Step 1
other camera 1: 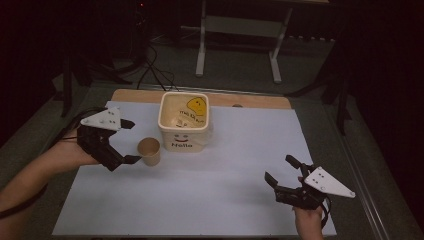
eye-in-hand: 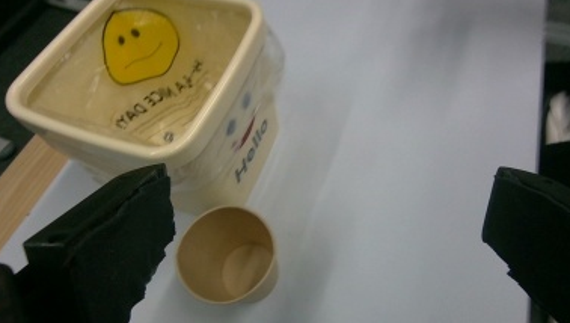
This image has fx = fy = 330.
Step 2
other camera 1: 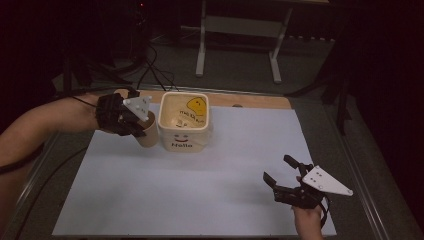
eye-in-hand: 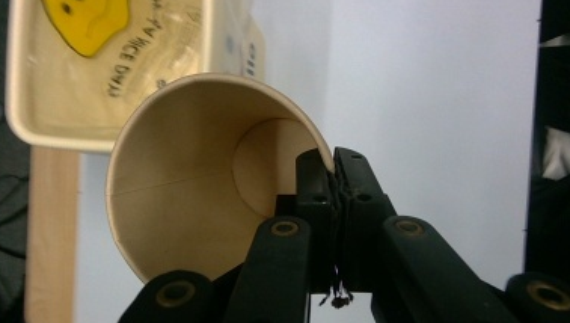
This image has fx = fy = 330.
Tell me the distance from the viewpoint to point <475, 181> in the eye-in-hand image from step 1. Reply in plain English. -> Point <475, 181> in the eye-in-hand image from step 1 sits about 31.9 cm away.
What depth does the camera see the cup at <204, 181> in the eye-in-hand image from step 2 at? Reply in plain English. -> 16.5 cm or so.
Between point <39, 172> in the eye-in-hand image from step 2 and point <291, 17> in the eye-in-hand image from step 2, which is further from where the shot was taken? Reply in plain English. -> Point <39, 172> in the eye-in-hand image from step 2 sits farther back.
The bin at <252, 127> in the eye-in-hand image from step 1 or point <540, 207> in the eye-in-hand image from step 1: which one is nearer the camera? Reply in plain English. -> Should be point <540, 207> in the eye-in-hand image from step 1.
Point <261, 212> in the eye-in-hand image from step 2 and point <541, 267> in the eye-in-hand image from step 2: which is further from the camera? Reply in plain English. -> Point <541, 267> in the eye-in-hand image from step 2, by depth.
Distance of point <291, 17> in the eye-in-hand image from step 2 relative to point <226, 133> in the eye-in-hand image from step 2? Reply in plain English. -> Somewhere around 24.1 cm.
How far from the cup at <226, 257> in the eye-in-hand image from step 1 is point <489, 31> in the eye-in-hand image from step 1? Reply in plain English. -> I get 42.1 cm.
